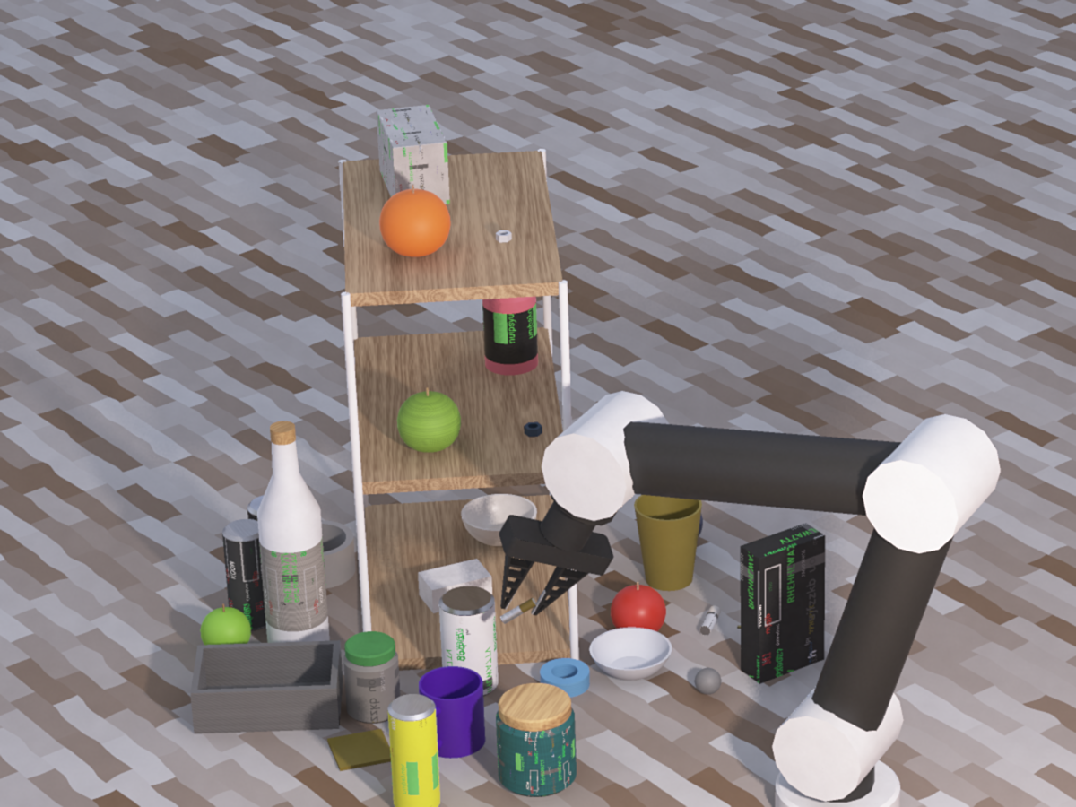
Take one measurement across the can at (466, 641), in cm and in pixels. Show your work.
True size ≈ 6.5 cm
Edges: (441, 642), (496, 640)
Size in pixels = √((496 − 441)² + (642 − 640)²) = 55 px
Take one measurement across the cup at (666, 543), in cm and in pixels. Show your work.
True size ≈ 7.1 cm
Edges: (639, 541), (696, 546)
Size in pixels = √((696 − 639)² + (546 − 541)²) = 57 px
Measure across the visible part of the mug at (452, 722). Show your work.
True size ≈ 10.9 cm
Edges: (449, 666), (454, 757)
Size in pixels = √((454 − 449)² + (757 − 666)²) = 91 px
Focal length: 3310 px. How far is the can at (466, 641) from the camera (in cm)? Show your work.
Depth = focal length × true size ÷ size in pixels = 3310 × 6.5 ÷ 55 = 391.2 cm
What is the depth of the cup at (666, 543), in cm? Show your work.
Depth = focal length × true size ÷ size in pixels = 3310 × 7.1 ÷ 57 = 412.3 cm
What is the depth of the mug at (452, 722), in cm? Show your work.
Depth = focal length × true size ÷ size in pixels = 3310 × 10.9 ÷ 91 = 396.5 cm
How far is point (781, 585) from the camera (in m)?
3.916
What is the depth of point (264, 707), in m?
3.885
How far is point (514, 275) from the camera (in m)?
3.810
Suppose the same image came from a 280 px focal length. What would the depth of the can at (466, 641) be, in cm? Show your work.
Depth = focal length × true size ÷ size in pixels = 280 × 6.5 ÷ 55 = 33.1 cm
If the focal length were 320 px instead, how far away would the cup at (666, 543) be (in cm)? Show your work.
Depth = focal length × true size ÷ size in pixels = 320 × 7.1 ÷ 57 = 39.9 cm
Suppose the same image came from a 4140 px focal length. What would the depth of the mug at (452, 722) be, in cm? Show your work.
Depth = focal length × true size ÷ size in pixels = 4140 × 10.9 ÷ 91 = 495.9 cm
